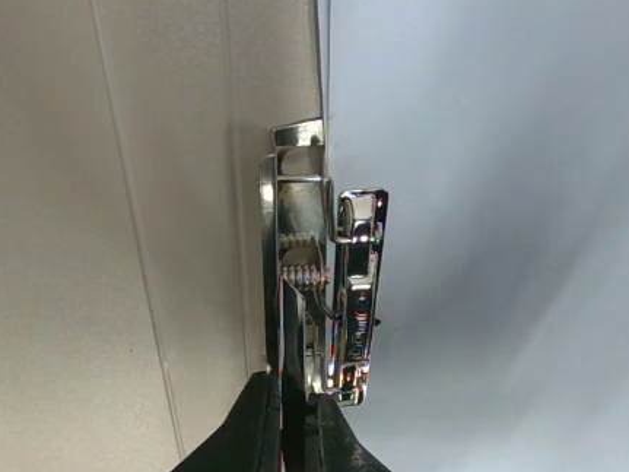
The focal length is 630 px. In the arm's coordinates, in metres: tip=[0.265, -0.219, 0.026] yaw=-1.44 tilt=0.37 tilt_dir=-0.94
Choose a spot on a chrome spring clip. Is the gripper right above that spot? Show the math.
Chrome spring clip: pixel (343, 294)
Going straight down, the gripper lands at: (287, 374)
Offset right in the image: about 0.015 m
Offset up in the image: about 0.019 m
Image right, in the arm's axes = (cos(yaw), sin(yaw)) = (cos(-1.44), sin(-1.44)) = (0.130, -0.991)
Image up, in the arm's axes = (-sin(yaw), cos(yaw)) = (0.991, 0.130)
Move = offset right * image right + offset up * image up = 0.015 * (0.130, -0.991) + 0.019 * (0.991, 0.130) = (0.021, -0.012) m
New position = tip + move = (0.265, -0.219) + (0.021, -0.012) = (0.286, -0.231) m
Distance to move = sqrt(0.021^2 + (-0.012)^2) = 0.024 m
Lined up (within 0.02 m)? 0.024 >= 0.02, so no
